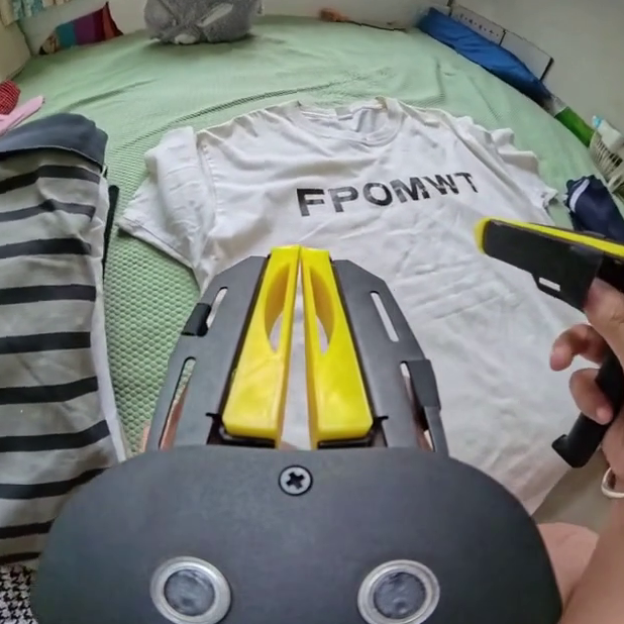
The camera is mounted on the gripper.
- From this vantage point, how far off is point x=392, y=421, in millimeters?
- Approximately 69 mm
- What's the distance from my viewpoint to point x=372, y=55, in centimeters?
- Approximately 60.8 cm
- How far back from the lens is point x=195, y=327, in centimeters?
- Approximately 8.5 cm
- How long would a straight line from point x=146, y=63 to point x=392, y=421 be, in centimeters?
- Approximately 96.5 cm
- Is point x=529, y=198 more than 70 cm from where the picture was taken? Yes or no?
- No
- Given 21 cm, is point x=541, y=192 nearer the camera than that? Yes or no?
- No
